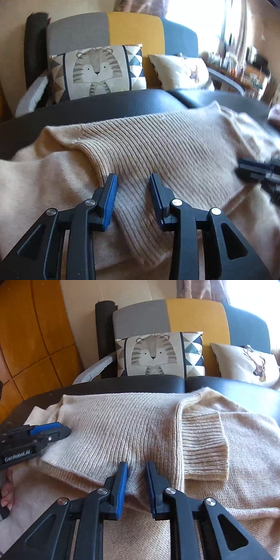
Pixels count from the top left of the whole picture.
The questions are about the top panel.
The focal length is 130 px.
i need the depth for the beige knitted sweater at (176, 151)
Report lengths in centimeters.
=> It's roughly 14.3 cm from the lens.
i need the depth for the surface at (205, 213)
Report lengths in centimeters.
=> It's roughly 6.9 cm from the lens.
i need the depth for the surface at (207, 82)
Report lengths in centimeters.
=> It's roughly 82.3 cm from the lens.
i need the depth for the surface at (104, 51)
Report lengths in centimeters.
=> It's roughly 55.5 cm from the lens.
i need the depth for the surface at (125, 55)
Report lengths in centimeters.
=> It's roughly 59.3 cm from the lens.
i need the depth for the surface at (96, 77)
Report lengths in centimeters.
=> It's roughly 56.9 cm from the lens.
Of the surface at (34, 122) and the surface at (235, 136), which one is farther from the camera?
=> Farther: the surface at (34, 122)
